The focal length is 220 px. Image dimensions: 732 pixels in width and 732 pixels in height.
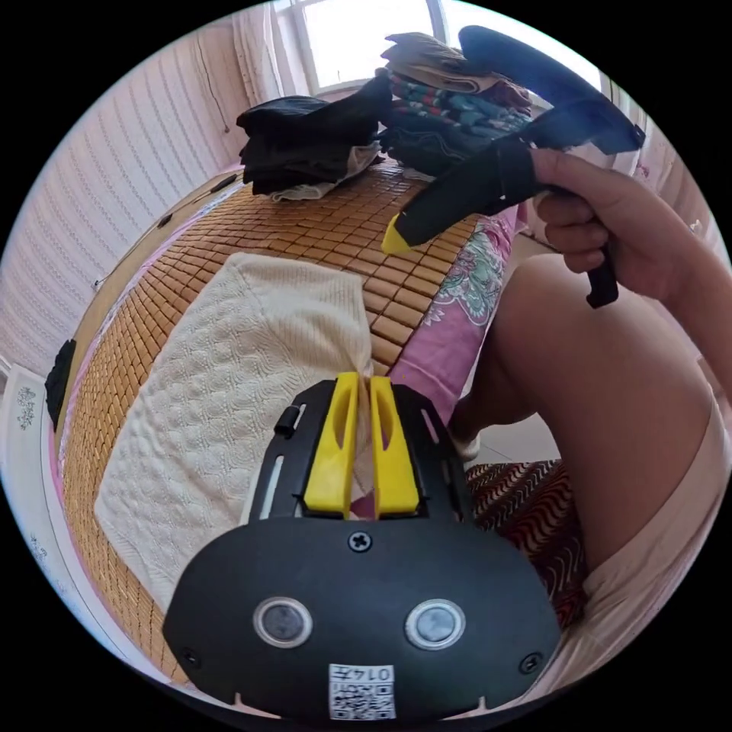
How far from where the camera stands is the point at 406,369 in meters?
0.26

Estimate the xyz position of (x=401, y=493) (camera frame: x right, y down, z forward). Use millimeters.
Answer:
(11, 39, 64)

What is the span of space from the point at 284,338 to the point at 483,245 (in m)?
0.41

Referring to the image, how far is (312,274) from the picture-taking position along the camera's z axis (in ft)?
0.87

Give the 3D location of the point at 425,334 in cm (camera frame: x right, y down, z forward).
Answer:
(7.7, -5.3, 27.7)

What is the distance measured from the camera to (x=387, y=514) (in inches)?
2.38

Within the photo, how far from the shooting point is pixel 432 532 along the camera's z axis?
0.05 meters

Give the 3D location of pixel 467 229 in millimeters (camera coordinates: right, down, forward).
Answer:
(206, -299, 361)

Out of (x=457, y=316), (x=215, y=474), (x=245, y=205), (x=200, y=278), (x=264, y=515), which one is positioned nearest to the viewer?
(x=264, y=515)

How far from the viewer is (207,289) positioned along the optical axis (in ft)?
0.84

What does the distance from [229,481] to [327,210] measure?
0.57 metres

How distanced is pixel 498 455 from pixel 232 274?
1.00 m

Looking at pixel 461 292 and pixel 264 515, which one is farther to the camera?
pixel 461 292

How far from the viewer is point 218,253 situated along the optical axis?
0.43 meters

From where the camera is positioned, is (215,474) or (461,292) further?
(461,292)

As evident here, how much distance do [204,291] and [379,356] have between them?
27.9 centimetres

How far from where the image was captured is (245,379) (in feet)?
0.75

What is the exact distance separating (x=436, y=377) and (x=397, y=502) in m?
0.23

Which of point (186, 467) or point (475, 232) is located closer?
point (186, 467)

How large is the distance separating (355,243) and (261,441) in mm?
362

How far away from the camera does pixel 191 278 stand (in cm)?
41.1

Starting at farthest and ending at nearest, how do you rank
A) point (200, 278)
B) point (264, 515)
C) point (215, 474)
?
point (200, 278) > point (215, 474) > point (264, 515)

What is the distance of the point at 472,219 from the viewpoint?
37.9cm
